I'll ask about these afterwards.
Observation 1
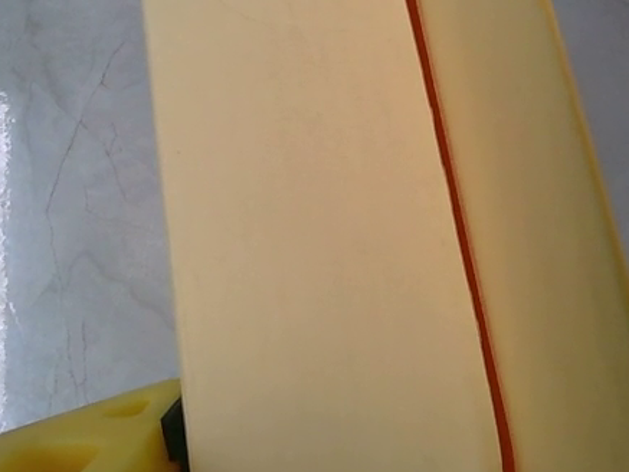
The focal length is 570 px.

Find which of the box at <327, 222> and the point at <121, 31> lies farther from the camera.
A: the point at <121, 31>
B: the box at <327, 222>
A
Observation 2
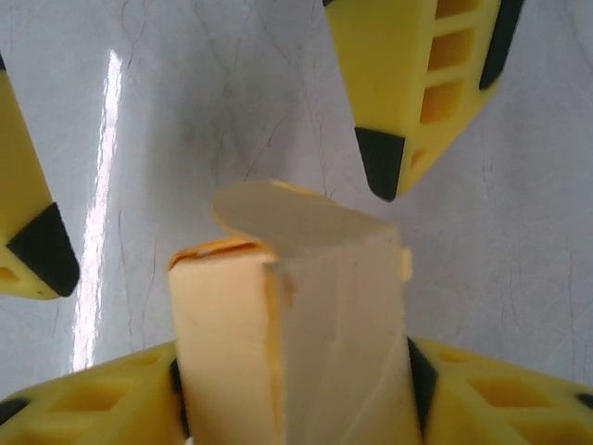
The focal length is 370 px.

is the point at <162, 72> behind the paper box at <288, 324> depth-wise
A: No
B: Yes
B
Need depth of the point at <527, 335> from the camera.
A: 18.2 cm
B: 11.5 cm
A
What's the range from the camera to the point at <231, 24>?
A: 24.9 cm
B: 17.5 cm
B
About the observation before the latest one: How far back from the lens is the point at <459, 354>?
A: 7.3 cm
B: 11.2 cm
A
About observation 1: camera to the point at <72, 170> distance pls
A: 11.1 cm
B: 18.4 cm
B
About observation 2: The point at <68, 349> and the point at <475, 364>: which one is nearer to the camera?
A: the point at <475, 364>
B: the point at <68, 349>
A
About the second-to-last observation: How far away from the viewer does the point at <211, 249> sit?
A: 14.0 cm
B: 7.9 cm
B
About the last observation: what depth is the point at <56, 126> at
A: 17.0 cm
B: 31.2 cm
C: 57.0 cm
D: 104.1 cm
A
